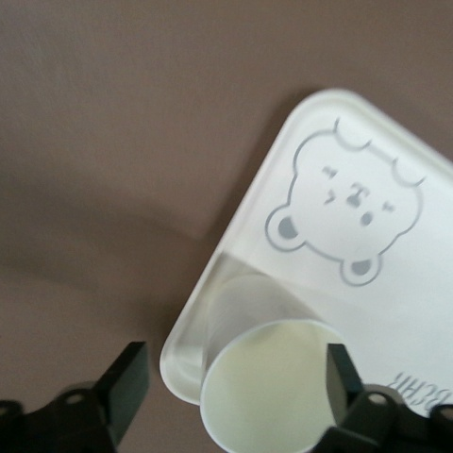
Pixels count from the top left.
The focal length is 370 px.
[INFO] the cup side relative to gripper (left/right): right
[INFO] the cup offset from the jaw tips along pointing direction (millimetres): 32
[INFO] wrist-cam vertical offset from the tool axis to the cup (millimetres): 32 down
